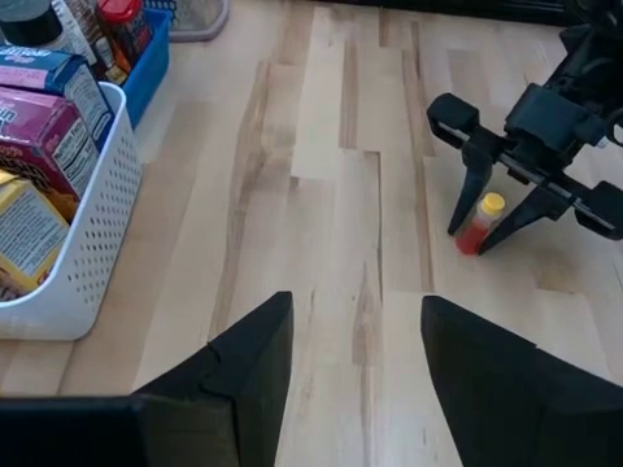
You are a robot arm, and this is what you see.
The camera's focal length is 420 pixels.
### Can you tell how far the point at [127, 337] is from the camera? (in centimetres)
About 31.0 centimetres.

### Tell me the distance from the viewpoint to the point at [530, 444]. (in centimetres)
About 6.0 centimetres.

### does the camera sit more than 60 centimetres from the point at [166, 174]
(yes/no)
No.

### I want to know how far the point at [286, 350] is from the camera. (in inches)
About 3.7 inches.

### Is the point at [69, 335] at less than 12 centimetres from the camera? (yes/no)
No.

